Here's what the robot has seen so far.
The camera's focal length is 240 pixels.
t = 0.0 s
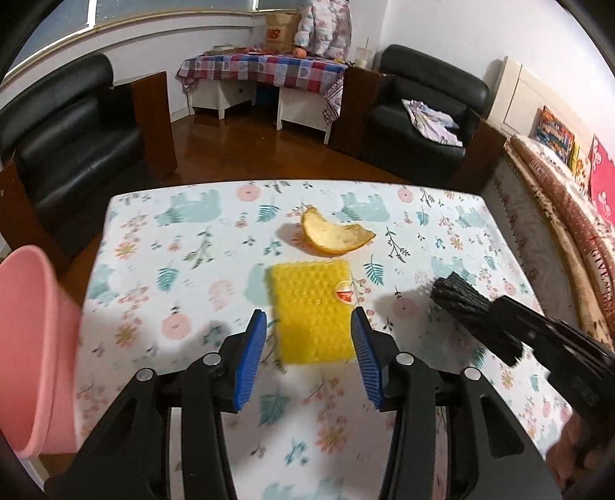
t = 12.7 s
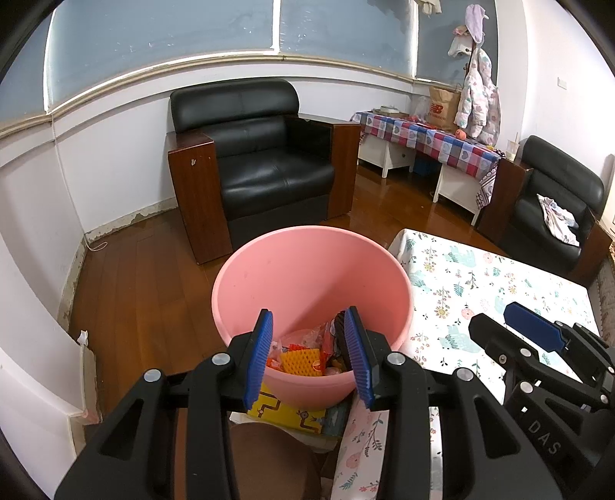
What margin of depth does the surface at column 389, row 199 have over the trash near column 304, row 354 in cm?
126.5 cm

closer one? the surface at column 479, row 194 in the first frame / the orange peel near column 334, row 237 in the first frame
The orange peel near column 334, row 237 in the first frame

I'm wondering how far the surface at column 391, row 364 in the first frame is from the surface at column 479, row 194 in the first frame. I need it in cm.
140.1 cm

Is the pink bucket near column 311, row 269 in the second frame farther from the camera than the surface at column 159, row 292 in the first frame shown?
Yes

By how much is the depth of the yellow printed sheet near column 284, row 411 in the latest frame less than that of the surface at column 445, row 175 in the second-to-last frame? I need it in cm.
72.5 cm

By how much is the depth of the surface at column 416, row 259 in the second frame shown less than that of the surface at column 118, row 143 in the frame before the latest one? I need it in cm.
30.1 cm

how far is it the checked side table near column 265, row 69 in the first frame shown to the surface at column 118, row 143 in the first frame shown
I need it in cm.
98.0 cm

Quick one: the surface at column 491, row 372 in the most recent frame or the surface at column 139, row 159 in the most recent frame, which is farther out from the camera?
The surface at column 139, row 159 in the most recent frame

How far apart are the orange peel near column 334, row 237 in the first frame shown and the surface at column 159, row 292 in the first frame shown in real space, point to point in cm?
15.8 cm

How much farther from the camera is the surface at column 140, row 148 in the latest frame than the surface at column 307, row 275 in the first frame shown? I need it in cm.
92.7 cm

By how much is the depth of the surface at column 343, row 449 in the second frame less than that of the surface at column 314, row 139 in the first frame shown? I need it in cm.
123.8 cm

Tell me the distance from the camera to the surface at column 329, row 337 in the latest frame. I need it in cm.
40.3 cm

